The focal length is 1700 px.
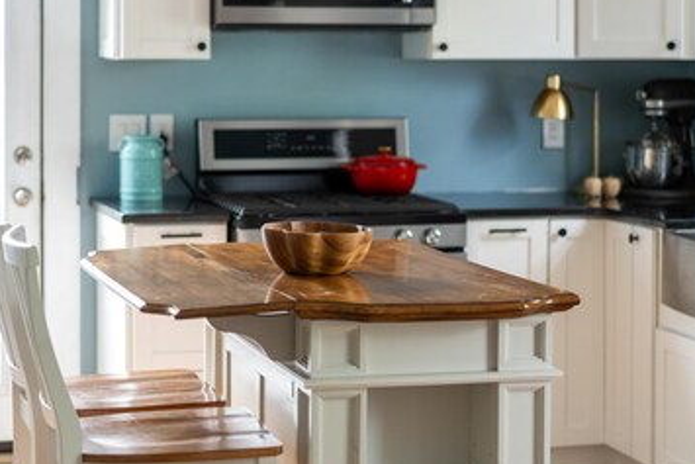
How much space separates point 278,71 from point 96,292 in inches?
36.4

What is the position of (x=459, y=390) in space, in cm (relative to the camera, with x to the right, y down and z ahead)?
(23, 32, 346)

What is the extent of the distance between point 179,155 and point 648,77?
1.66m

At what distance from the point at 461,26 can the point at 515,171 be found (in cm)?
66

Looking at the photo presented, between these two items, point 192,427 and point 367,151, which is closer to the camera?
point 192,427

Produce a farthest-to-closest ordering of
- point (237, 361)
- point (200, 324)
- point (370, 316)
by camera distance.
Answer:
point (200, 324), point (237, 361), point (370, 316)

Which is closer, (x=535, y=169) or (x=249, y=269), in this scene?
(x=249, y=269)

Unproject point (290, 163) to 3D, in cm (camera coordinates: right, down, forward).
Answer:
(-18, -22, 550)

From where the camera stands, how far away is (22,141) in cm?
541

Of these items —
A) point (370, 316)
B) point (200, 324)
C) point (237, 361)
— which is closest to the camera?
point (370, 316)

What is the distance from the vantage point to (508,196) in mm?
5578

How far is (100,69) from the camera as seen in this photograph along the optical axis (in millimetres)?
5434

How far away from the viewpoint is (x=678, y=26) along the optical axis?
17.2 feet

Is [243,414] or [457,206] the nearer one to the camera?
[243,414]

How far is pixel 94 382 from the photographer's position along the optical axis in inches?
149

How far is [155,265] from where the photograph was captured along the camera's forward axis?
12.1 feet

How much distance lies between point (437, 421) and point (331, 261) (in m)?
0.39

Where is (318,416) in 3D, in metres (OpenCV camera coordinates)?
(-0.05, 0.34, 3.20)

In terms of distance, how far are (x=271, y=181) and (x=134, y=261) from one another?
1.77 metres

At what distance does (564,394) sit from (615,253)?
467 millimetres

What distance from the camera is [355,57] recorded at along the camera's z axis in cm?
560

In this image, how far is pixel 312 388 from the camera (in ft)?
10.4

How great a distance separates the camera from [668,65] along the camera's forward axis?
587cm
